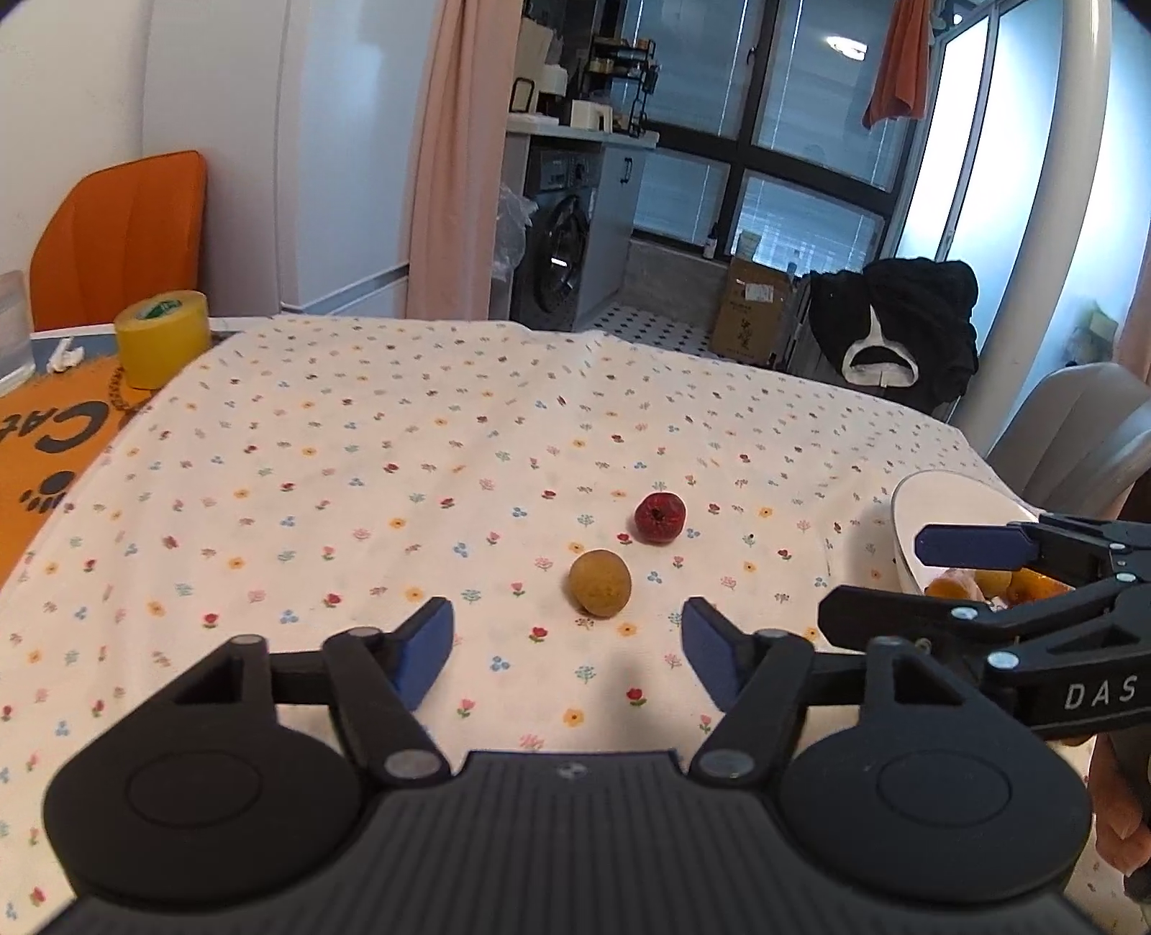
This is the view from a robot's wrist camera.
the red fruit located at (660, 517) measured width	25 mm
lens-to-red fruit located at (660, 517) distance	254 mm
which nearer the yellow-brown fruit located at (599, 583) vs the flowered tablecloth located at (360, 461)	the yellow-brown fruit
